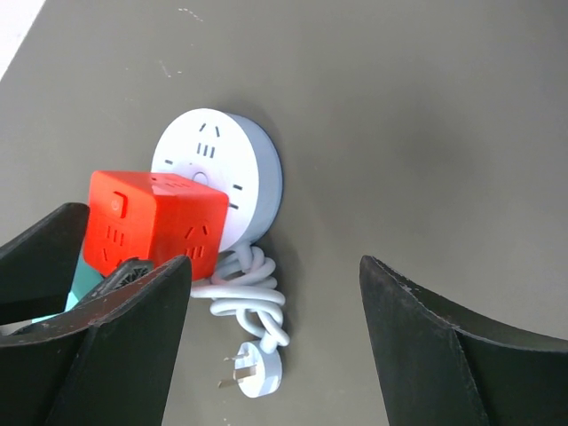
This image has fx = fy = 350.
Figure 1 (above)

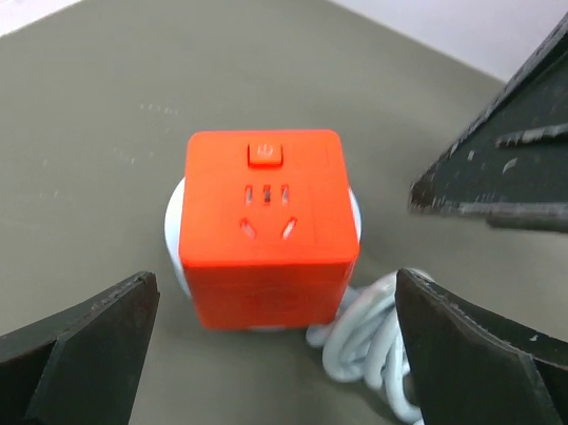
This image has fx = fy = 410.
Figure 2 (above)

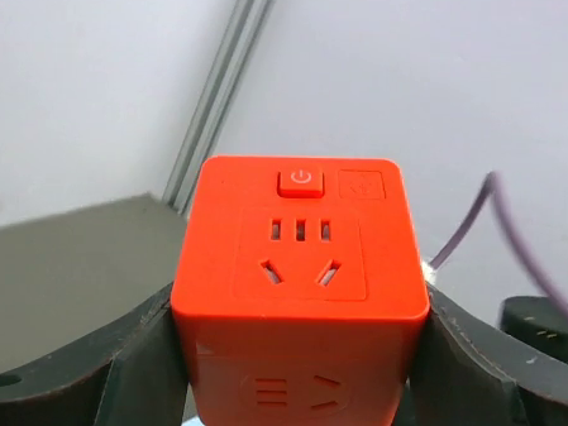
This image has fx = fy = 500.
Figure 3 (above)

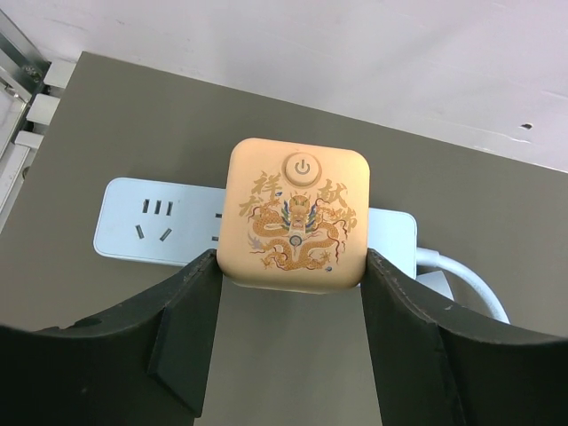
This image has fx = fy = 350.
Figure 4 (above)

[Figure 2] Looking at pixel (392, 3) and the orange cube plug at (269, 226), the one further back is pixel (392, 3).
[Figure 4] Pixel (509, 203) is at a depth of 236 millimeters.
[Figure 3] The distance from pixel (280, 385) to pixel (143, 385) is 38 millimeters.
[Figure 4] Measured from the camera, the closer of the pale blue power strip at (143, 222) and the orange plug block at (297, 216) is the orange plug block.
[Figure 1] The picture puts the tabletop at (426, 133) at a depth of 194 millimeters.
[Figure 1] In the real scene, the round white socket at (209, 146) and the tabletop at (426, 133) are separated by 136 millimeters, point to point.
